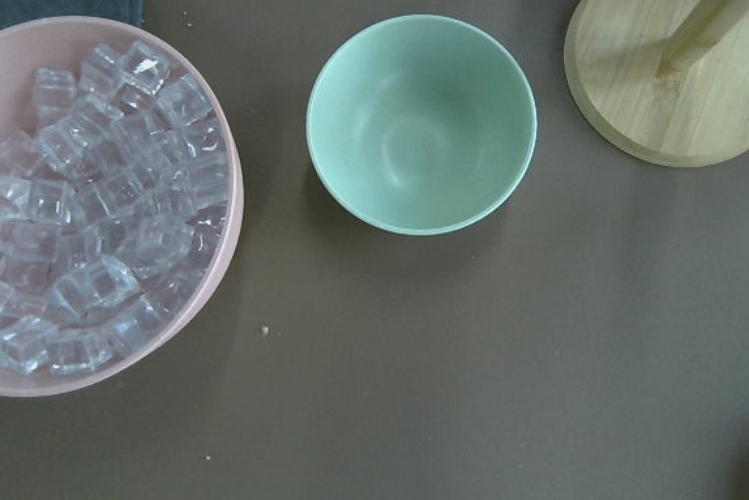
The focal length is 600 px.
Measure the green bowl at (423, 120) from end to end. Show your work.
True span ≈ 13.4 cm
Edge pixels: (305, 125), (536, 125)
Apparent span = 536 - 305 = 231 px
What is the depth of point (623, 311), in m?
0.38
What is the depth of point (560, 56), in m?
0.42
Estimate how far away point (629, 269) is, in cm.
38.5
